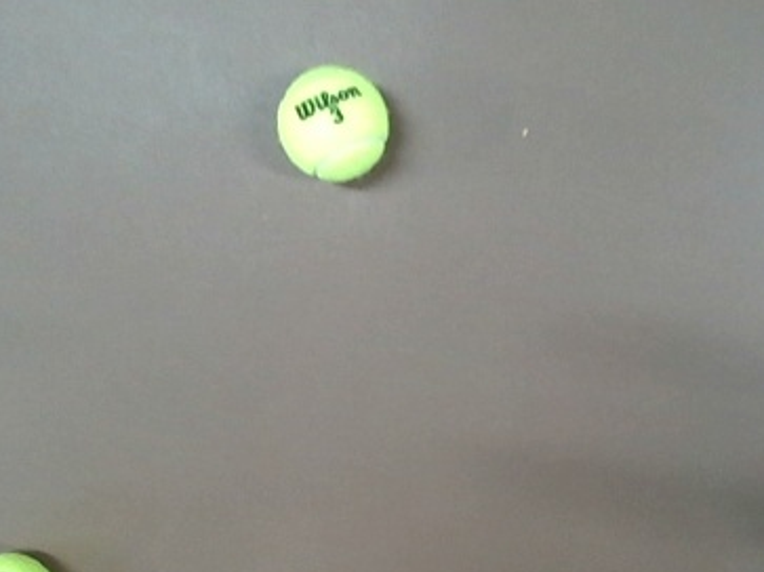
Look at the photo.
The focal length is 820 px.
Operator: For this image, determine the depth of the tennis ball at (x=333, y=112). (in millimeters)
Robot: 480
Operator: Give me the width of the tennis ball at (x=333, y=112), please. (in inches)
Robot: 2.6
